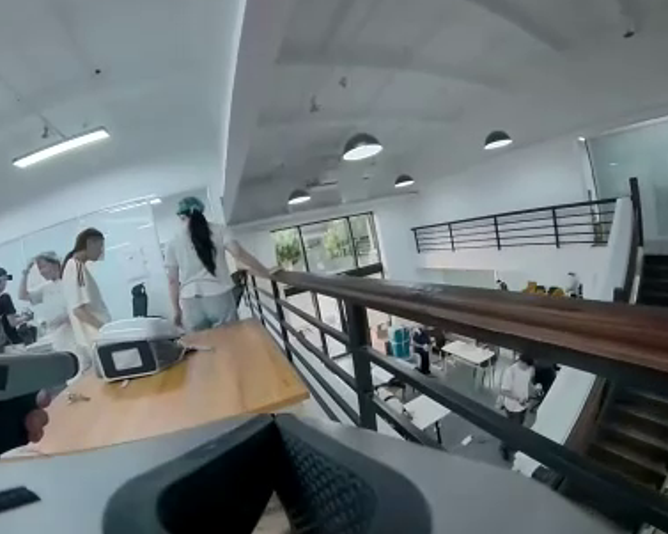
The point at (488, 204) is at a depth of 227 inches.
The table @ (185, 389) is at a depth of 29 inches.
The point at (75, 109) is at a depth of 83 inches.
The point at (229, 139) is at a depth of 79 inches.
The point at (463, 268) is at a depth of 278 inches.
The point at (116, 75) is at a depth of 81 inches.
